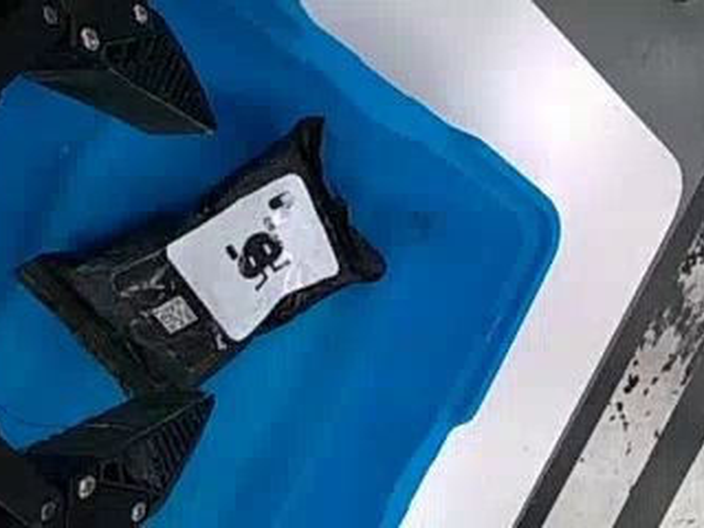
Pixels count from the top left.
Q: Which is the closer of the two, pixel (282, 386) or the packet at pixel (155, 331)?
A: The packet at pixel (155, 331) is nearer the lens.
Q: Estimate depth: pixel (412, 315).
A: Estimated at 27.0 centimeters.
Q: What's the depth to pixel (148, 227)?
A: Pixel (148, 227) sits about 20.9 centimeters away.
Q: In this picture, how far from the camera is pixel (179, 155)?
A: 22.8 centimeters from the camera.
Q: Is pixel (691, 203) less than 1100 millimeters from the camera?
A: No.
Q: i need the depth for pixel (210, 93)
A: Pixel (210, 93) sits about 22.4 centimeters away.
